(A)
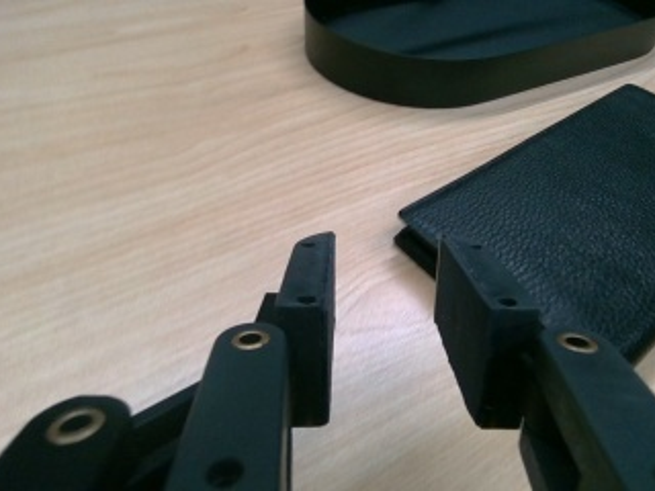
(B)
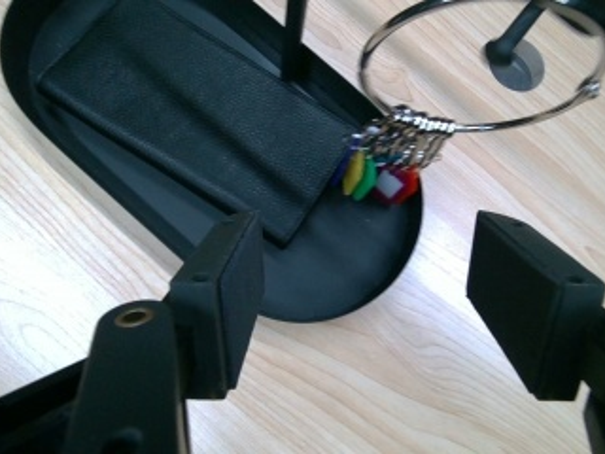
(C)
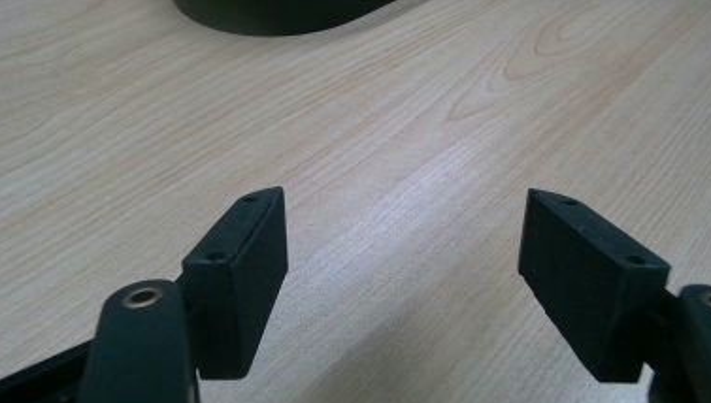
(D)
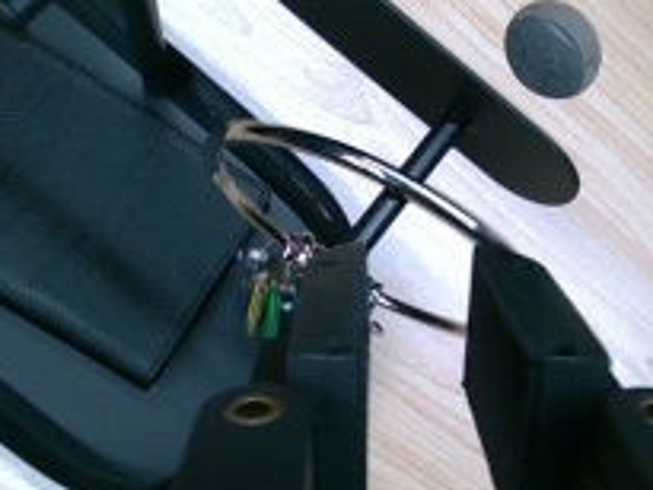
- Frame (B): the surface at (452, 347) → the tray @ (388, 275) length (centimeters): 7
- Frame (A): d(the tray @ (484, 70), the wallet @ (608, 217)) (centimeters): 11
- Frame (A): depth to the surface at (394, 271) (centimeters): 18
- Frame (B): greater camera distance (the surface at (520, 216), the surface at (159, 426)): surface at (520, 216)
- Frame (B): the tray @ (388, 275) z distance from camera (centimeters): 28
